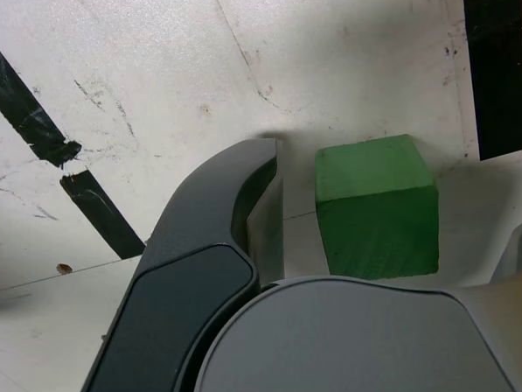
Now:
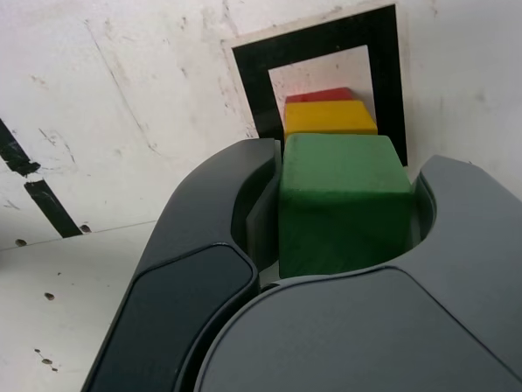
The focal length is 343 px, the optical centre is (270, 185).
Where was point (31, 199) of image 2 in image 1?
[72, 203]
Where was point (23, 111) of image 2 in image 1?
[46, 50]
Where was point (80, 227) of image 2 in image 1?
[145, 241]
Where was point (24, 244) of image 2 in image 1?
[69, 271]
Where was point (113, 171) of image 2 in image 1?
[196, 145]
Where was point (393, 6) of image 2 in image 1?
out of view
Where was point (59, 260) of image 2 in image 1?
[117, 291]
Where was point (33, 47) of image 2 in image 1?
out of view
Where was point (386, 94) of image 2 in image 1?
out of view
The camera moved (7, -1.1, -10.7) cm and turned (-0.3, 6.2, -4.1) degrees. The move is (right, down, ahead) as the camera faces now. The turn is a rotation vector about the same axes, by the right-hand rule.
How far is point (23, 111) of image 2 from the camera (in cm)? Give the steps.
In image 1: (46, 50)
Lens distortion: small
Without the rotation = (46, 50) rotated by (0.3, -6.2, 4.1) degrees = (0, 18)
Shift in y = 18 - 111 = -93 px
Pixels from centre = 18 - 185 = -167 px
Depth = (focal length * move down - pixels from centre * move ahead) / shift = (343 * (-1.1) - (-167) * (-10.7)) / (-93) = (-377.3 - 1786.9) / (-93) = -2164.2 / (-93) = 23.3 cm
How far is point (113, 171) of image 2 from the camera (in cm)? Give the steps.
In image 1: (196, 145)
Lens distortion: small
Without the rotation = (196, 145) rotated by (0.3, -6.2, 4.1) degrees = (159, 135)
Shift in x = 159 - 113 = 46 px
Pixels from centre = 159 - 270 = -111 px
Depth = (focal length * move right - pixels from centre * move ahead) / shift = (343 * 7 - (-111) * (-10.7)) / 46 = (2401 - 1187.7) / 46 = 1213.3 / 46 = 26.4 cm
